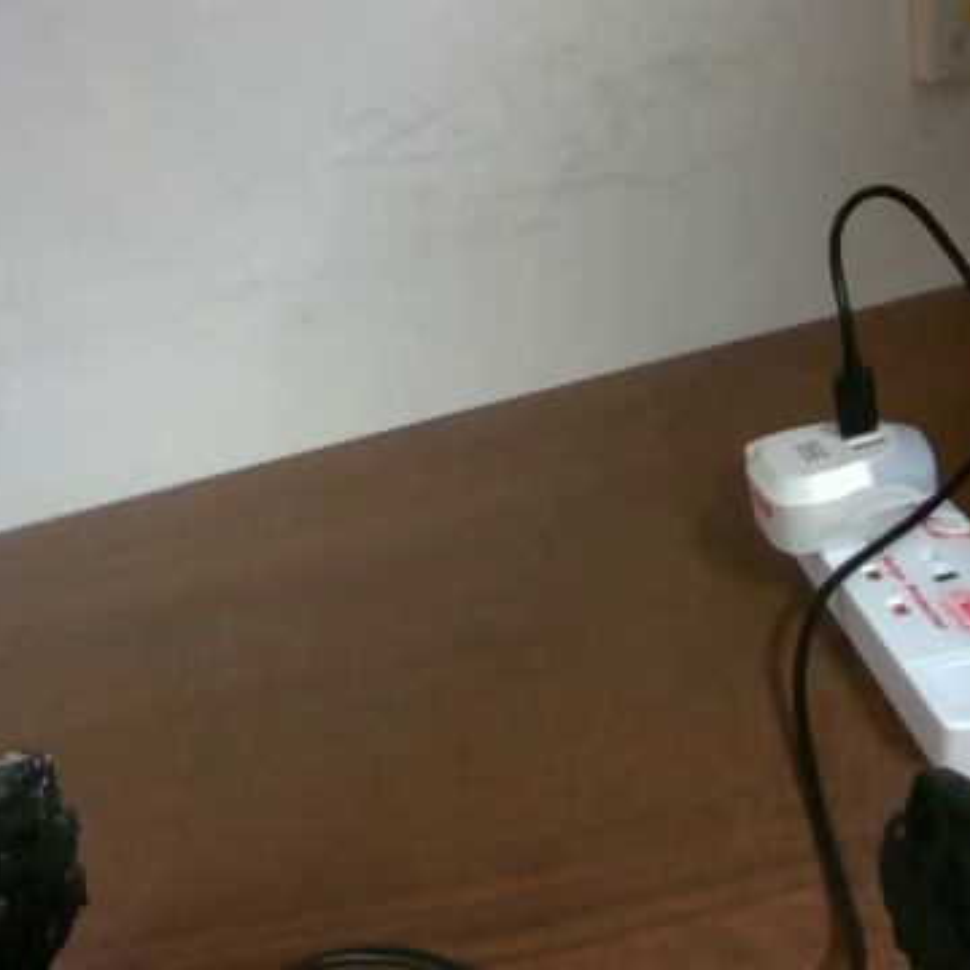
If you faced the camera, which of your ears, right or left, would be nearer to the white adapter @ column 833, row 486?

Left

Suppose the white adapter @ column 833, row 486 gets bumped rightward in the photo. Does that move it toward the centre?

No

